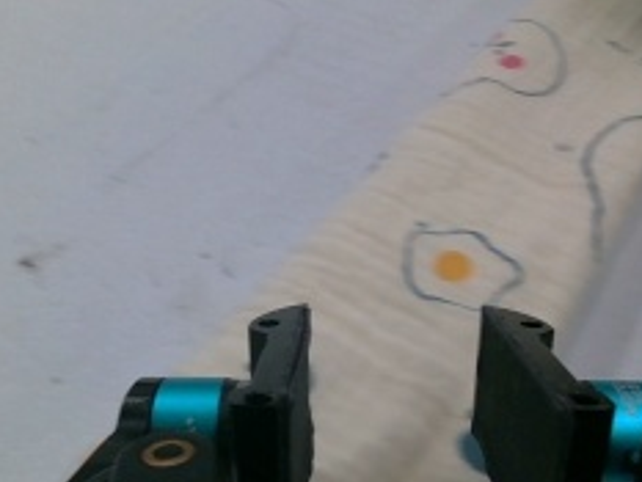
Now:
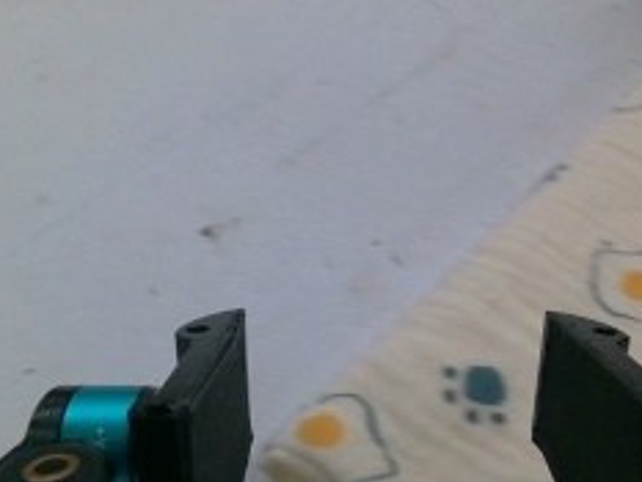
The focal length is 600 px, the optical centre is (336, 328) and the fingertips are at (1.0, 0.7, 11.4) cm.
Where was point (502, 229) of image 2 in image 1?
[319, 224]
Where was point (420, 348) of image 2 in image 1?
[232, 357]
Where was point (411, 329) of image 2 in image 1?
[229, 339]
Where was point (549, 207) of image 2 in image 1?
[365, 196]
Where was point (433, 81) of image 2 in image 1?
[270, 80]
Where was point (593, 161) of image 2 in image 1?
[412, 144]
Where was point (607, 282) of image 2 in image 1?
[420, 265]
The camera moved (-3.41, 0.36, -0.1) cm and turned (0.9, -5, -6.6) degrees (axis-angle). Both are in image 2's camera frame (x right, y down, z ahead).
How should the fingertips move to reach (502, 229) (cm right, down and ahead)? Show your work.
Match in image 1: (319, 224)
Lens distortion: small
With the camera's turn undone = (319, 224) rotated by (-0.9, 5, 6.6) degrees = (383, 235)
Parallax in x = 383 − 502 = -119 px
Pixels from centre = 383 − 336 = 47 px
Depth = (focal length × move right − pixels from centre × move ahead) ÷ parallax = (600 × (-3.41) − 47 × (-0.1)) ÷ (-119) = (-2046 − (-4.7)) ÷ (-119) = -2041.3 ÷ (-119) = 17.2 cm
Right of the camera = (x − centre x) × depth ÷ focal length = (502 − 336) × 17.2 ÷ 600 = 4.8 cm
Down from the camera = (y − centre y) × depth ÷ focal length = (229 − 328) × 17.2 ÷ 600 = -2.8 cm
Offset = (right, down, depth) − fingertips = (4.8, -2.8, 17.2) − (1.0, 0.7, 11.4) = (3.8, -3.5, 5.8) cm
Between the fingers? no
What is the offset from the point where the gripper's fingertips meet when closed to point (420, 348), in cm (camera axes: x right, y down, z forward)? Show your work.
Match in image 1: (232, 357)
Lens distortion: small
With the camera's turn undone = (232, 357) rotated by (-0.9, 5, 6.6) degrees = (282, 357)
Parallax in x = 282 − 420 = -138 px
Pixels from centre = 282 − 336 = -54 px
Depth = (focal length × move right − pixels from centre × move ahead) ÷ parallax = (600 × (-3.41) − (-54) × (-0.1)) ÷ (-138) = (-2046 − 5.4) ÷ (-138) = -2051.4 ÷ (-138) = 14.9 cm
Right of the camera = (x − centre x) × depth ÷ focal length = (420 − 336) × 14.9 ÷ 600 = 2.1 cm
Down from the camera = (y − centre y) × depth ÷ focal length = (348 − 328) × 14.9 ÷ 600 = 0.5 cm
Offset = (right, down, depth) − fingertips = (2.1, 0.5, 14.9) − (1.0, 0.7, 11.4) = (1.1, -0.2, 3.5) cm
Between the fingers? no
